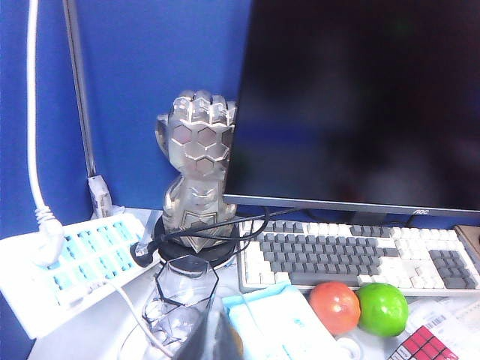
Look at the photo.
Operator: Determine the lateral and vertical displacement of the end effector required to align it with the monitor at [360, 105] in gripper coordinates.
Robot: It's 140 mm to the right and 37 mm down.
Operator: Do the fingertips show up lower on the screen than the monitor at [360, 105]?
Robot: Yes.
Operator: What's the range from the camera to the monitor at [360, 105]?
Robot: Approximately 400 mm.
